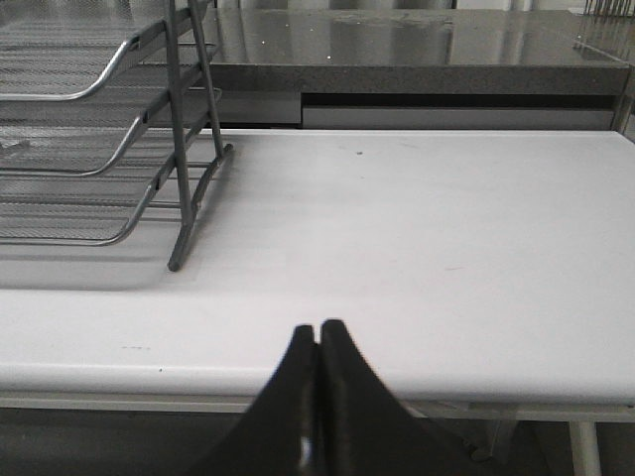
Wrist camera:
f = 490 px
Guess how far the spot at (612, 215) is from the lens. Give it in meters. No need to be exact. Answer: 0.52 meters
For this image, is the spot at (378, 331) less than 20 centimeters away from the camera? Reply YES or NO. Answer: NO
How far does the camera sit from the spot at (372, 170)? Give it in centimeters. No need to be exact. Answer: 62 centimeters
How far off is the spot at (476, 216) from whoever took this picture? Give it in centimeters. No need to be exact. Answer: 52 centimeters
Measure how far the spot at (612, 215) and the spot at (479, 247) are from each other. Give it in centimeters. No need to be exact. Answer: 17 centimeters
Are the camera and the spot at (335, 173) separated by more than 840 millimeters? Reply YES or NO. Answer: NO
